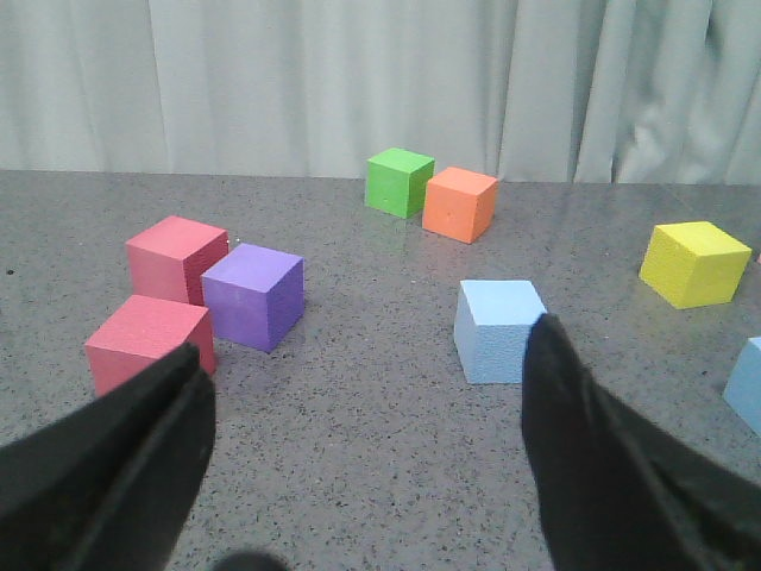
1. Depth of the purple cube at [255, 286] from the viewer? Reply in plain English.
The depth is 45.6 centimeters.
2. the orange cube at [460, 196] how wide
Reply in plain English.
Approximately 7.9 centimeters.
3. The orange cube at [460, 196] from the purple cube at [255, 286], distance? Reply in plain English.
Estimated: 26.8 centimeters.
4. In the real world, how wide is the purple cube at [255, 286]? Reply in plain English.
About 9.1 centimeters.
